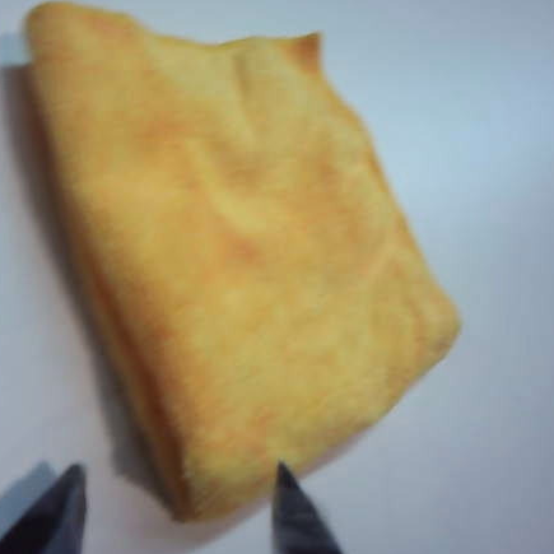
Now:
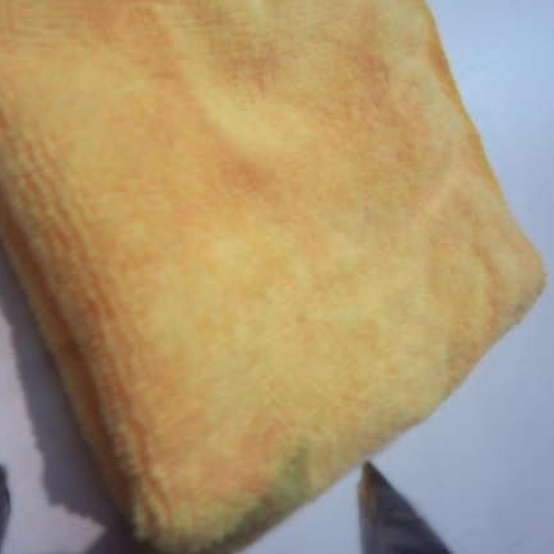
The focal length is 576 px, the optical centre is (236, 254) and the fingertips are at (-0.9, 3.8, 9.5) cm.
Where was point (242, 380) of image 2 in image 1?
[246, 383]
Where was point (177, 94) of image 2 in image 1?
[198, 197]
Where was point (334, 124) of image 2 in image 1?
[301, 212]
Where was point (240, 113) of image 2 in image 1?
[238, 207]
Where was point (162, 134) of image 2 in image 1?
[190, 223]
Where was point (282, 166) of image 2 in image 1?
[266, 242]
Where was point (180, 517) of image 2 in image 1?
[211, 465]
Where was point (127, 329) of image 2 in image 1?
[176, 345]
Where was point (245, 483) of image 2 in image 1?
[251, 447]
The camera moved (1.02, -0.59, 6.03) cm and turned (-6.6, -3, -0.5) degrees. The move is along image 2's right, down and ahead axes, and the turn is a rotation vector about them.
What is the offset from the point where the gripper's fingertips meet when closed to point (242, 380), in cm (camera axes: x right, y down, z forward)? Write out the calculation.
Same point in image 1: (246, 383)
Lens distortion: small
With the camera's turn undone = (246, 383) rotated by (6.6, 3, 0.5) degrees = (275, 315)
Shift in y = 315 − 380 = -65 px
Pixels from centre = 315 − 254 = 61 px
Depth = (focal length × move down − pixels from centre × move ahead) ÷ shift = (576 × (-0.59) − 61 × 6.03) ÷ (-65) = (-339.84 − 367.83) ÷ (-65) = -707.67 ÷ (-65) = 10.9 cm
Right of the camera = (x − centre x) × depth ÷ focal length = (242 − 236) × 10.9 ÷ 576 = 0.1 cm
Down from the camera = (y − centre y) × depth ÷ focal length = (380 − 254) × 10.9 ÷ 576 = 2.4 cm
From the fingertips = (right, down, depth) − fingertips = (0.1, 2.4, 10.9) − (-0.9, 3.8, 9.5) = (1.0, -1.4, 1.4) cm
Between the fingers? no
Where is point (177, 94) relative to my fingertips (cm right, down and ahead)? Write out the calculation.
Same point in image 1: (198, 197)
Lens distortion: small
With the camera's turn undone = (198, 197) rotated by (6.6, 3, 0.5) degrees = (229, 129)
Shift in x = 229 − 177 = 52 px
Pixels from centre = 229 − 236 = -7 px
Depth = (focal length × move right − pixels from centre × move ahead) ÷ shift = (576 × 1.02 − (-7) × 6.03) ÷ 52 = (587.52 − (-42.21)) ÷ 52 = 629.73 ÷ 52 = 12.1 cm
Right of the camera = (x − centre x) × depth ÷ focal length = (177 − 236) × 12.1 ÷ 576 = -1.2 cm
Down from the camera = (y − centre y) × depth ÷ focal length = (94 − 254) × 12.1 ÷ 576 = -3.4 cm
From the fingertips = (right, down, depth) − fingertips = (-1.2, -3.4, 12.1) − (-0.9, 3.8, 9.5) = (-0.3, -7.2, 2.6) cm
Between the fingers? no
